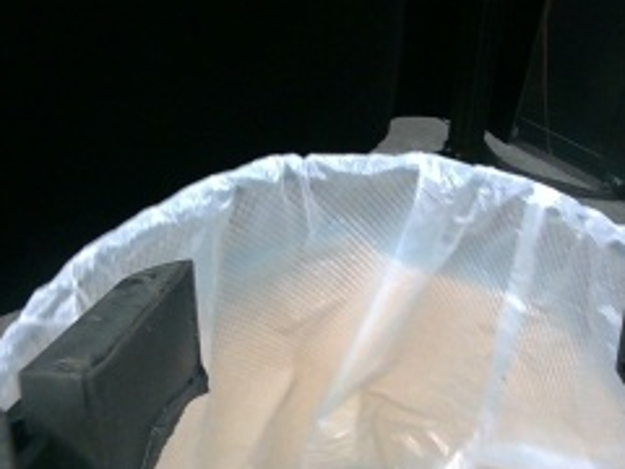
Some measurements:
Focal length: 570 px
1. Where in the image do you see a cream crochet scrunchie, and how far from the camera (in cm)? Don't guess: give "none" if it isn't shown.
none
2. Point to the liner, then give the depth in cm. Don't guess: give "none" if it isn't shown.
394,332, 28.2 cm
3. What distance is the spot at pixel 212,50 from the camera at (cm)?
about 119.1 cm
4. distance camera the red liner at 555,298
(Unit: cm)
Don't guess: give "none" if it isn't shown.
none
